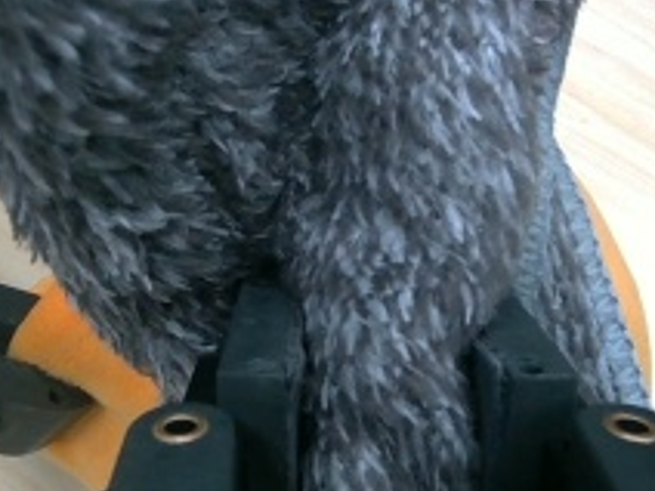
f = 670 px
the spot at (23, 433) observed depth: 13.1 centimeters
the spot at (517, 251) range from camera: 8.1 centimeters
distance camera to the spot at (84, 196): 7.9 centimeters
